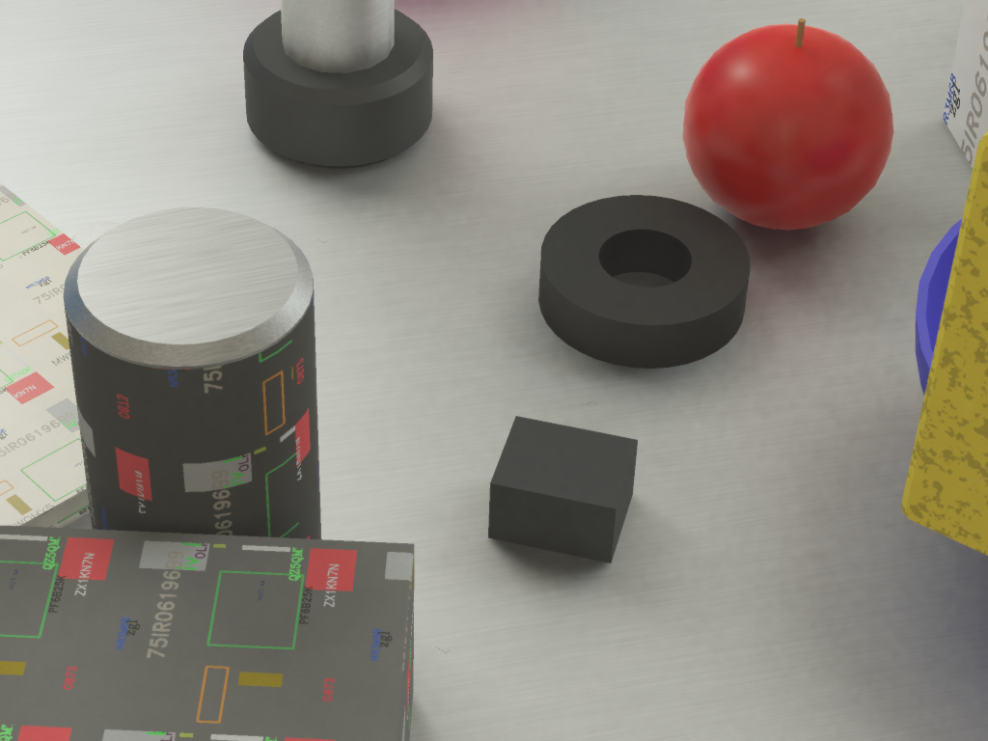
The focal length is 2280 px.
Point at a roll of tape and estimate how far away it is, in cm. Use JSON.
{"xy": [644, 313], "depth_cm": 75.8}
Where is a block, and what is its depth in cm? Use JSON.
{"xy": [562, 489], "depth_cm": 68.8}
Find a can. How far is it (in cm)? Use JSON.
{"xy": [196, 376], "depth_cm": 58.4}
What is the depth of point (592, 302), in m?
0.762
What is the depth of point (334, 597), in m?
0.599
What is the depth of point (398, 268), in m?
0.803
